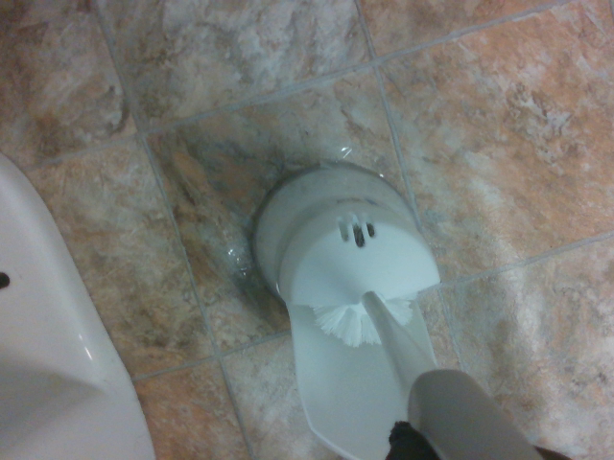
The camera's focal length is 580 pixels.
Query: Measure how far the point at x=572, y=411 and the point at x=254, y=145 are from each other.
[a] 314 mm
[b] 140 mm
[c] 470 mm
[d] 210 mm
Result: [a]
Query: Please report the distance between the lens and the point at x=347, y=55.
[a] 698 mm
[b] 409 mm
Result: [b]
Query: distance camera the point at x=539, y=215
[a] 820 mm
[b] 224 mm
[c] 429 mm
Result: [c]
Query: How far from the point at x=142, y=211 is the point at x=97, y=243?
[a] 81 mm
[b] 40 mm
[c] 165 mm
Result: [b]
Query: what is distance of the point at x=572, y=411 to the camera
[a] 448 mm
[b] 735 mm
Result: [a]
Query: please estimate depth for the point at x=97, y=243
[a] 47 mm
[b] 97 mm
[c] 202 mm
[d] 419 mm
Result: [d]
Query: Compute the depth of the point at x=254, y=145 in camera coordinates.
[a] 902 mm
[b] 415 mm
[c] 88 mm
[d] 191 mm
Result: [b]
